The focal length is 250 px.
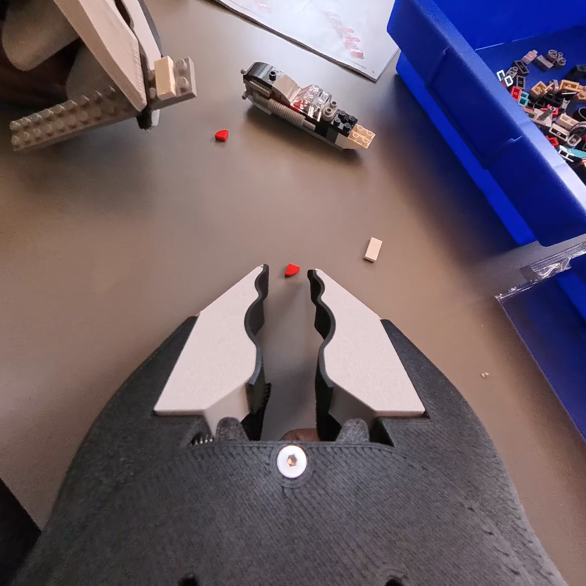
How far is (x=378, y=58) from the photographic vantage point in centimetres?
22.2

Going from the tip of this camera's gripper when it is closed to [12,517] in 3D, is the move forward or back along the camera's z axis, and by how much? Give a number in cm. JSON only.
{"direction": "back", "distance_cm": 3.8}

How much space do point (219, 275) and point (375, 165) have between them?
0.145 metres

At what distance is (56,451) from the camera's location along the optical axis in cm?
12.3

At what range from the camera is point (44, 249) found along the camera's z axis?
15.0cm

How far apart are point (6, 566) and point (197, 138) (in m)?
0.257

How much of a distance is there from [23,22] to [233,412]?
19.3cm

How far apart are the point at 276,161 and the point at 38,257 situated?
16.5 cm

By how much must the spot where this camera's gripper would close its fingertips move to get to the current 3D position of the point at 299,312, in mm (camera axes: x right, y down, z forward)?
(6, 27, 1)

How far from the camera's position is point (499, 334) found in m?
0.160

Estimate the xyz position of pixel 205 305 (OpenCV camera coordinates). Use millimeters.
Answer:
(-53, 7, 150)

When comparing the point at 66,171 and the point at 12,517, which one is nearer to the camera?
the point at 12,517

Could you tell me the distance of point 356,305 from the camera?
0.338 ft

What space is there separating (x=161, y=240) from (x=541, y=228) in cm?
23.5

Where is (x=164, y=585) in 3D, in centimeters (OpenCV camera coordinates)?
(-1.9, 4.4, 3.7)

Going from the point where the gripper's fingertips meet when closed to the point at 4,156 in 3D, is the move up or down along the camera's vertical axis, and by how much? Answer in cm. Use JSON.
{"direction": "up", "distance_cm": 7.7}

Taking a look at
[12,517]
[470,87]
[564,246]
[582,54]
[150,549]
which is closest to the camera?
[150,549]

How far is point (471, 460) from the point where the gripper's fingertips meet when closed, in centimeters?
11.8

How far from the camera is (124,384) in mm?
69

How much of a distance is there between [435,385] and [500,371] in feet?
0.403

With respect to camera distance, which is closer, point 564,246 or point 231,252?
point 231,252

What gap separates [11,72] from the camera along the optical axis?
14.5cm

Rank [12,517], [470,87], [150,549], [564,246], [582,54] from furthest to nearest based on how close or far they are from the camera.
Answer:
[582,54] > [564,246] > [470,87] > [12,517] > [150,549]

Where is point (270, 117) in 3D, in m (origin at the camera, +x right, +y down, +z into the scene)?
(-0.018, -0.139, 0.195)

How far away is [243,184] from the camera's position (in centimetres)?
17.6

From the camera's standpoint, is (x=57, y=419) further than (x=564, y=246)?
No

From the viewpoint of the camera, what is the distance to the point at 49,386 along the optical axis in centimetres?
13.1
